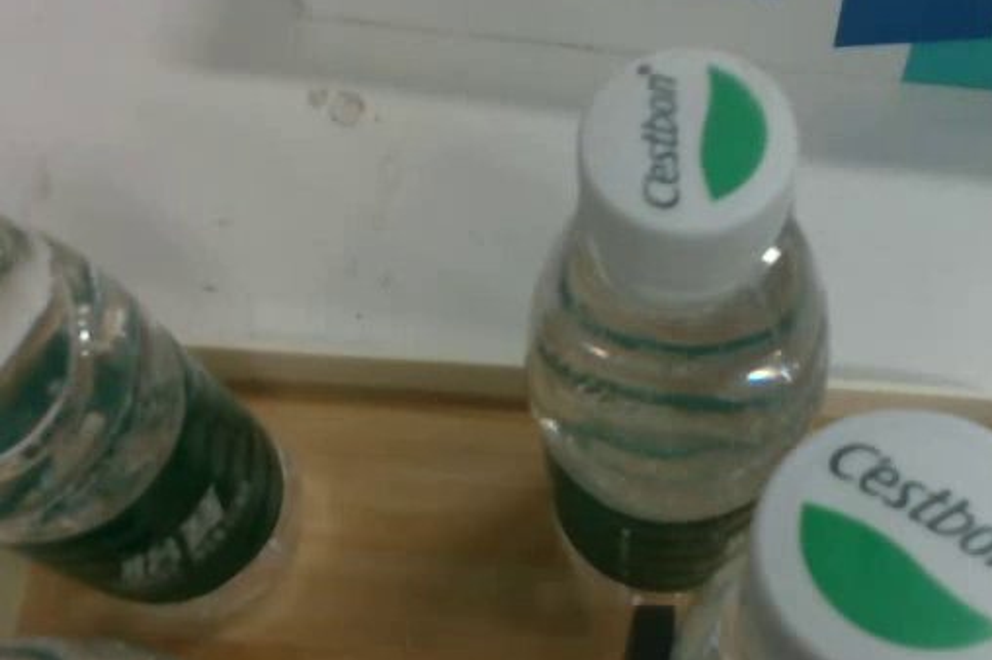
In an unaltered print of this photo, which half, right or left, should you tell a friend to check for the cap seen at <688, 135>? right
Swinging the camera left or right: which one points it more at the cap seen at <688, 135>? right
